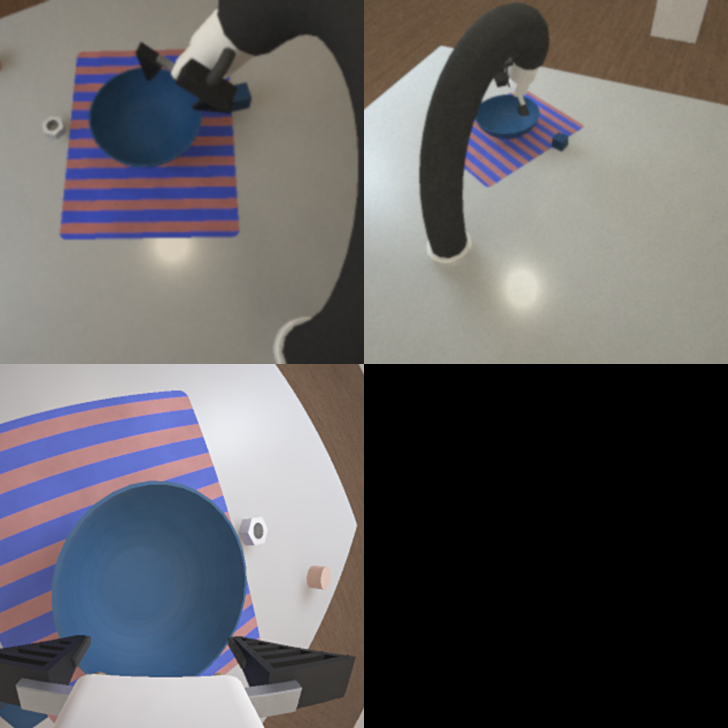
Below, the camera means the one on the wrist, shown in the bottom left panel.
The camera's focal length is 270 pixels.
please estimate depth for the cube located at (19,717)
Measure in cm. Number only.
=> 15.9
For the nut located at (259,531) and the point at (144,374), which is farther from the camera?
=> nut located at (259,531)
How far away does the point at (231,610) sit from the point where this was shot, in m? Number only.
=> 0.257
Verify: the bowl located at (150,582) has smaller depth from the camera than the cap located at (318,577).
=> yep
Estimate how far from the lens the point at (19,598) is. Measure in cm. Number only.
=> 19.1
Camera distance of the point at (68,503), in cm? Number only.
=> 21.3
